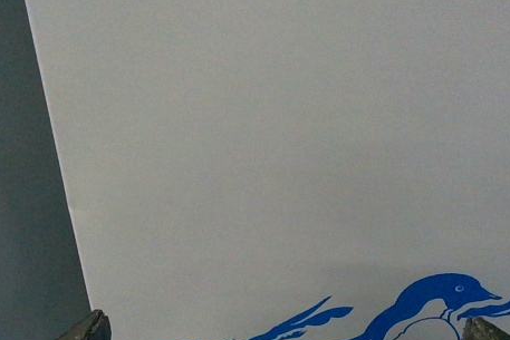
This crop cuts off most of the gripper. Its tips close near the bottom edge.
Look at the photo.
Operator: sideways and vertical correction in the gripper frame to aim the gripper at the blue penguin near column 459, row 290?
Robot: 98 mm to the right, then 65 mm down.
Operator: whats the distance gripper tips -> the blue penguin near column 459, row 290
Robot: ~155 mm.
